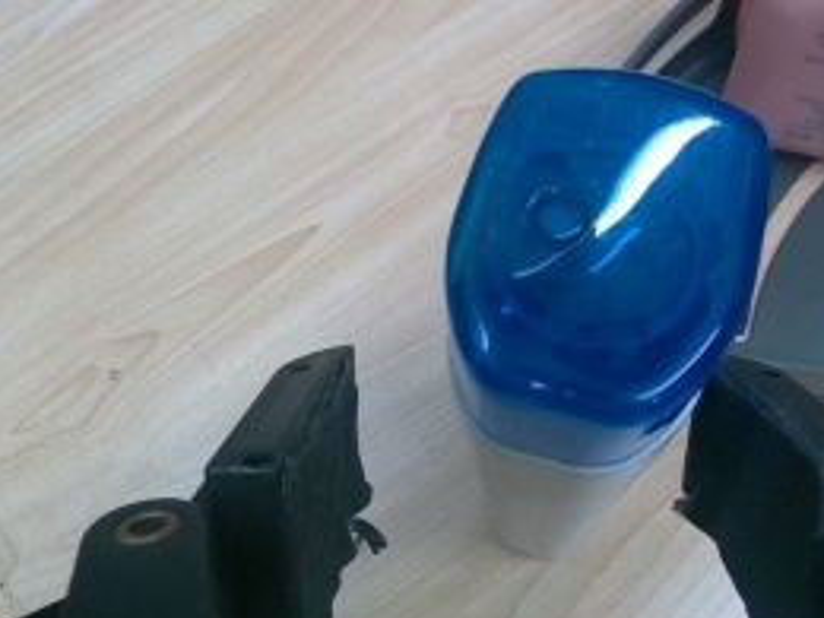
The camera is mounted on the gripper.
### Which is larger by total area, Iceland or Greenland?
Greenland is larger than Iceland by total area.

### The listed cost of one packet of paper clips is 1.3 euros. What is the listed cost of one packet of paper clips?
1.3 euros

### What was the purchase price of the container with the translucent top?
The photo does not show what the container cost, so its price cannot be determined.

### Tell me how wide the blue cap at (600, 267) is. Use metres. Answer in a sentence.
It measures about 0.031 m.

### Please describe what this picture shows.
The picture shows a pale container with a translucent blue top standing on a light wood-grain surface between two black gripper jaws, with a pink object and dark items partly visible at the right.

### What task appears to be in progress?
The gripper appears to be positioned to grasp an upright container.

